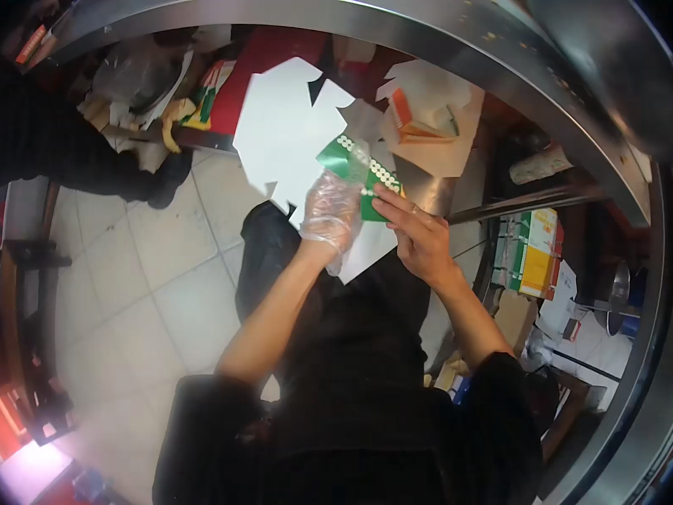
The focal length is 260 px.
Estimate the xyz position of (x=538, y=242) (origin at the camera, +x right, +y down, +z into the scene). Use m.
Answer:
(0.707, -0.042, 0.705)

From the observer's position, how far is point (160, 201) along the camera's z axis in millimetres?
829

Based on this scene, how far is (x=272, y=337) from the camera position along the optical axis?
0.34m

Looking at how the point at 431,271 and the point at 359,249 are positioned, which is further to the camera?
the point at 359,249

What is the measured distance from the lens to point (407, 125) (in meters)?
0.56

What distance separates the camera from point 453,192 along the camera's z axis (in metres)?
0.94

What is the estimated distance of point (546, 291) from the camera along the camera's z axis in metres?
0.70

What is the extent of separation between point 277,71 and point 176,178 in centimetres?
73.9

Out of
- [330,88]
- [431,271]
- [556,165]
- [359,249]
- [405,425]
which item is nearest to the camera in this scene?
[330,88]

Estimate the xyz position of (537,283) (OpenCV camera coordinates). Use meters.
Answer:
(0.704, 0.100, 0.696)

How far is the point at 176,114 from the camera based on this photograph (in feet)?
2.14

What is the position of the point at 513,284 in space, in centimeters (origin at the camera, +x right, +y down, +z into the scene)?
(59.3, 10.1, 71.6)

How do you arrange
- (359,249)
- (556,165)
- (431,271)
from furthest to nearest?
(556,165), (359,249), (431,271)

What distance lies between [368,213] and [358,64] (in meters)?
0.75

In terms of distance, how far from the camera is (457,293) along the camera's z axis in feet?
1.14

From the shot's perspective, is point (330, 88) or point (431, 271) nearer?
point (330, 88)

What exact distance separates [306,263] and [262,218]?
0.741 ft

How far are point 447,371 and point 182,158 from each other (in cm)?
120.2

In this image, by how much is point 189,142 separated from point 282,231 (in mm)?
645

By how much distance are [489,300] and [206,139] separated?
119.3 cm

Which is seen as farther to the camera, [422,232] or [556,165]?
[556,165]

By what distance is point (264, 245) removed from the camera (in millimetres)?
512

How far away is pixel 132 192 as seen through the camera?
2.552ft
